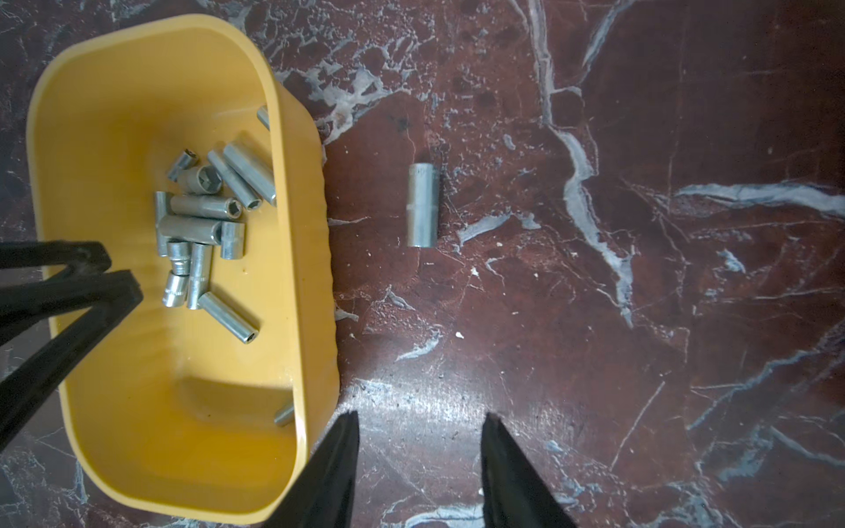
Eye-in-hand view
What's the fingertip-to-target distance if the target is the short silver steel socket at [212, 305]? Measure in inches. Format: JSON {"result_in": 7.6}
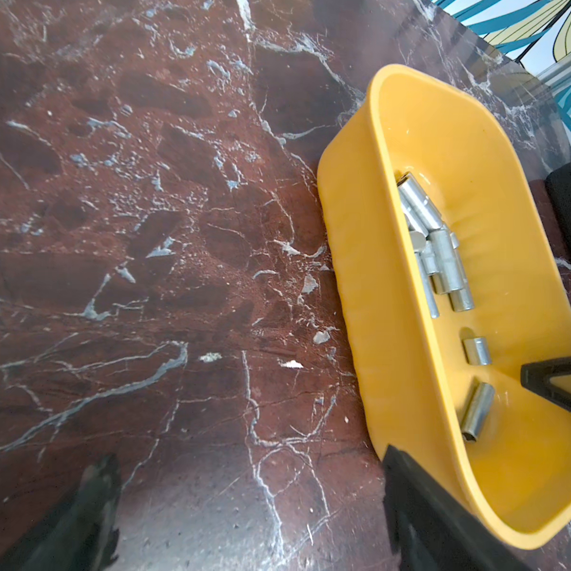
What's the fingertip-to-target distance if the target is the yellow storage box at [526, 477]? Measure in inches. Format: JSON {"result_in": 8.2}
